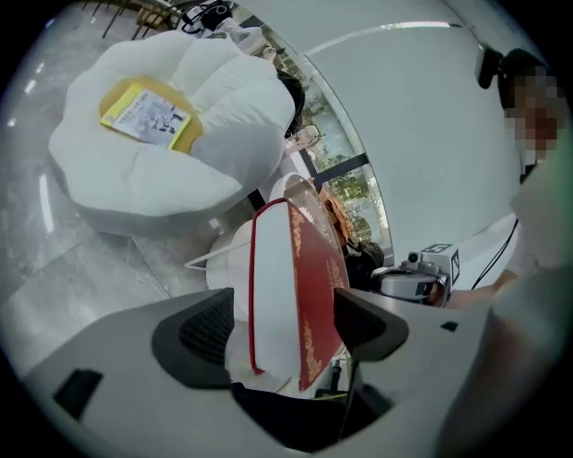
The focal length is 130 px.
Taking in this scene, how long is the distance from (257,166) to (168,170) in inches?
9.21

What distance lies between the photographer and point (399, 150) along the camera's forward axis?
0.626 meters

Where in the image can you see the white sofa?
[135, 178]

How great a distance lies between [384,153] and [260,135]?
2.507 ft

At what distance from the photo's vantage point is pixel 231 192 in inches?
12.60

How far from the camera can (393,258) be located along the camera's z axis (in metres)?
0.934

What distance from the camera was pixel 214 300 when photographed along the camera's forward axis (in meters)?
0.060

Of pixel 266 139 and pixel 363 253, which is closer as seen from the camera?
pixel 266 139

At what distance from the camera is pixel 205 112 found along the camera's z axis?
400mm

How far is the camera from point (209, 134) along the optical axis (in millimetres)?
375

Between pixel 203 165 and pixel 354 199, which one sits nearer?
pixel 203 165

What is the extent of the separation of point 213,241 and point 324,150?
1.197 meters

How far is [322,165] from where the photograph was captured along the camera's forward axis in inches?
47.18

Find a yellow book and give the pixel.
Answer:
(148, 115)

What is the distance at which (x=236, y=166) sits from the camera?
0.332 meters

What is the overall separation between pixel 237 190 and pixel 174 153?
0.802ft

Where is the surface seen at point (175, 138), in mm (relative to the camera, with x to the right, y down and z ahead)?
(-358, -284, 313)

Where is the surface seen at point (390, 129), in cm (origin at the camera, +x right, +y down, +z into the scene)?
(63.2, -59.2, 59.2)

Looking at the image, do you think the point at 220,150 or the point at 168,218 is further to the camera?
the point at 220,150
